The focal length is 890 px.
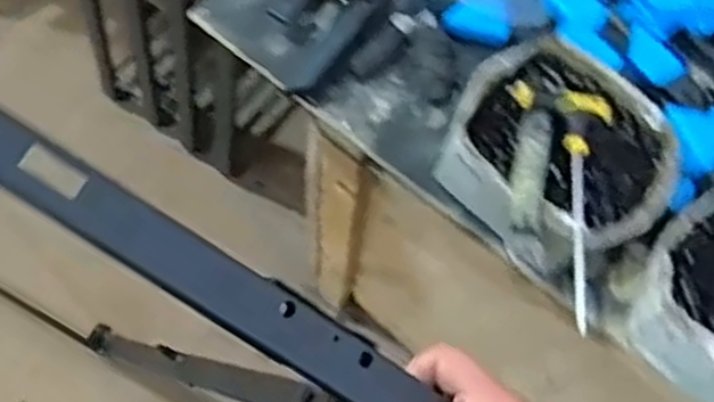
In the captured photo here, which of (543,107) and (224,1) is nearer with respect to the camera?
(543,107)

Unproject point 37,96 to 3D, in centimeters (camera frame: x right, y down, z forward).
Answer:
(-58.8, -19.2, 158.4)

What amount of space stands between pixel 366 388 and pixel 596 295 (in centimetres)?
31.3

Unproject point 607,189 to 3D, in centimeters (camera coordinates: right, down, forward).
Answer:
(19.6, -1.0, 71.1)

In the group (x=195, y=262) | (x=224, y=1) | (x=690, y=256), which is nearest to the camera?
(x=195, y=262)

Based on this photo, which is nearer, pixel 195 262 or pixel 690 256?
pixel 195 262

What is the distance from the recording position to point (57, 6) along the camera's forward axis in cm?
154.2

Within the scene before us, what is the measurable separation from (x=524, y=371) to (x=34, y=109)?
3.330ft

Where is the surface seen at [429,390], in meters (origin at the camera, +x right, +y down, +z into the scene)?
(0.039, 0.103, 0.501)

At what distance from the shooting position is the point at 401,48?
793 millimetres

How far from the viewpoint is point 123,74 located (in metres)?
1.51

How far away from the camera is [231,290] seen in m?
0.48

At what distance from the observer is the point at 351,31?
30.89 inches

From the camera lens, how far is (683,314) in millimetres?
659

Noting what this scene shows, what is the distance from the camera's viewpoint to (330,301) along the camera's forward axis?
1.45 metres

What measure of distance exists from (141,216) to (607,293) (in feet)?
1.39

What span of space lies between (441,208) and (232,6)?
0.27 meters

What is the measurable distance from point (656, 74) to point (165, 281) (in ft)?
1.65

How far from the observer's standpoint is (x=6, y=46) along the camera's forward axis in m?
1.57

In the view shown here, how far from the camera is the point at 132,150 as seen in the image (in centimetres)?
167.7

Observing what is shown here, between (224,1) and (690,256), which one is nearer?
(690,256)

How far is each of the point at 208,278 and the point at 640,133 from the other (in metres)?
0.41

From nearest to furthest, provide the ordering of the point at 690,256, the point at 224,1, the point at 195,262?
the point at 195,262 → the point at 690,256 → the point at 224,1
